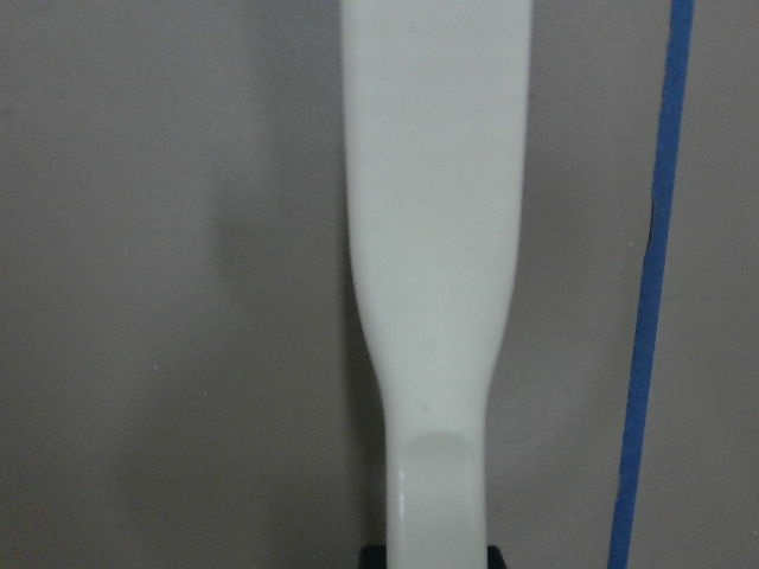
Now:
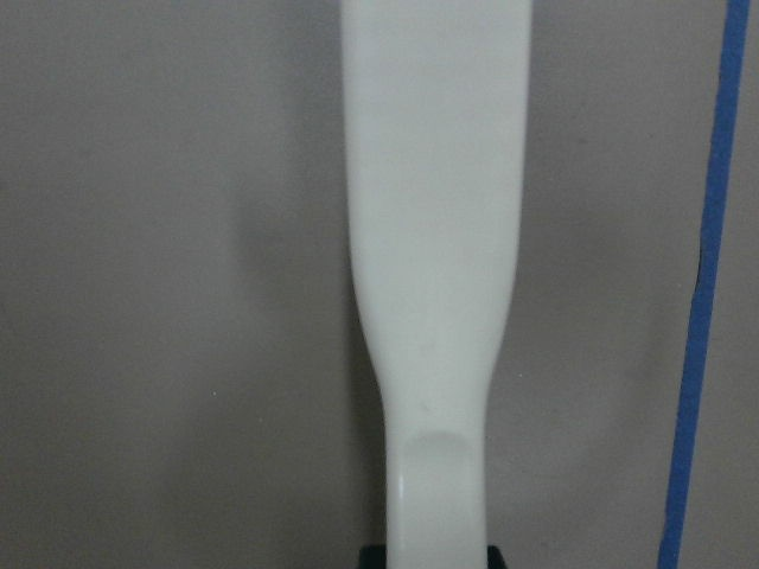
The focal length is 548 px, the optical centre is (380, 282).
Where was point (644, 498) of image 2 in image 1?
[599, 460]
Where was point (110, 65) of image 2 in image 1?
[27, 19]
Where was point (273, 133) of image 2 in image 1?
[206, 90]
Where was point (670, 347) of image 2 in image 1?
[623, 308]
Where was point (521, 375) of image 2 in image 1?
hidden
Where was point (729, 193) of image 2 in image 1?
[681, 148]
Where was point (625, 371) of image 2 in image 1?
[578, 333]
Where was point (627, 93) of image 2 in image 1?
[576, 44]
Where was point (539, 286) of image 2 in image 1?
hidden
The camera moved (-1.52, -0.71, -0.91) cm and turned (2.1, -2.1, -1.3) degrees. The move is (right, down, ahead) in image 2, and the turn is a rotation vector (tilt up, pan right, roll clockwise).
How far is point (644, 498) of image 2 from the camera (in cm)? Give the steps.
In image 1: (599, 460)
Lens distortion: small
Without the rotation = (599, 460) rotated by (-2.1, 2.1, 1.3) degrees = (621, 491)
Shift in x = 621 − 644 = -23 px
Pixels from centre = 621 − 380 = 241 px
Depth = (focal length × move right − pixels from centre × move ahead) / shift = (548 × (-1.52) − 241 × (-0.91)) / (-23) = (-832.96 − (-219.31)) / (-23) = -613.65 / (-23) = 26.7 cm
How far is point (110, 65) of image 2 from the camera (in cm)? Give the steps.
In image 1: (27, 19)
Lens distortion: small
Without the rotation = (27, 19) rotated by (-2.1, 2.1, 1.3) degrees = (66, 41)
Shift in x = 66 − 110 = -44 px
Pixels from centre = 66 − 380 = -314 px
Depth = (focal length × move right − pixels from centre × move ahead) / shift = (548 × (-1.52) − (-314) × (-0.91)) / (-44) = (-832.96 − 285.74) / (-44) = -1118.7 / (-44) = 25.4 cm
